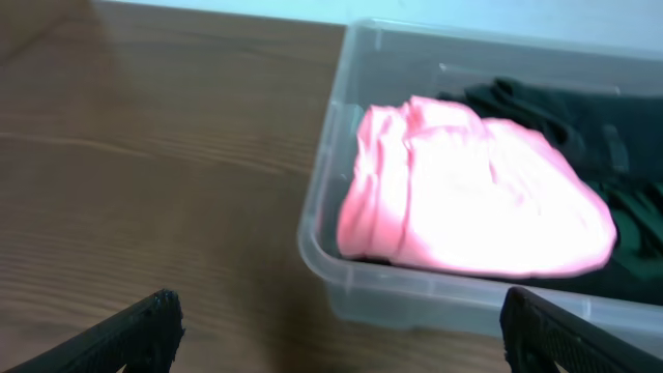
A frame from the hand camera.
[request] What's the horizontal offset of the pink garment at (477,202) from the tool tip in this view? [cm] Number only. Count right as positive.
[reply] 9.5
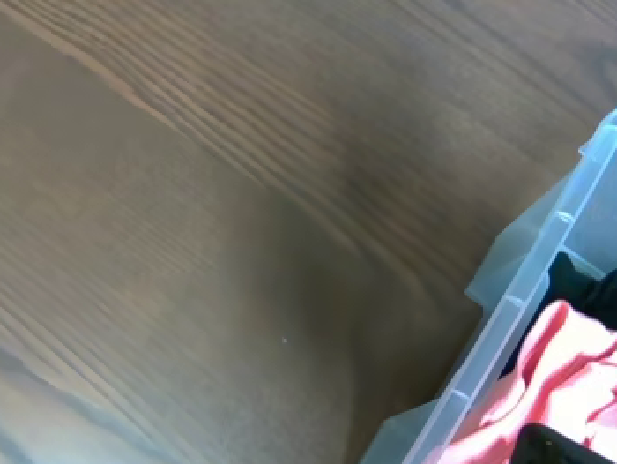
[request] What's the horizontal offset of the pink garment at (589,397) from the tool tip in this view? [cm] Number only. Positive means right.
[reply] 16.1
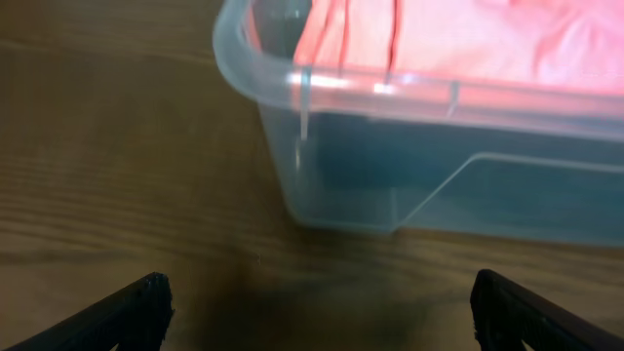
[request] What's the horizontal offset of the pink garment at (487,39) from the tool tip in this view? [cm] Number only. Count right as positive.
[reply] 7.3
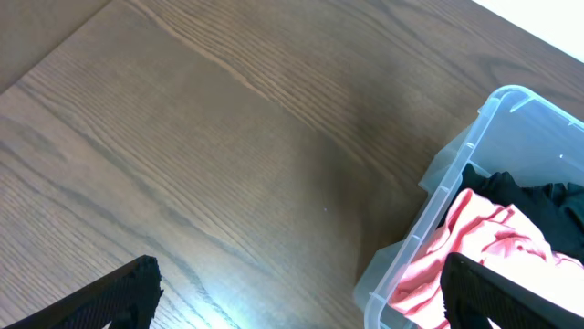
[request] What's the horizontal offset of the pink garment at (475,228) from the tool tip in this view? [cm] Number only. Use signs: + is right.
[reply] 15.8
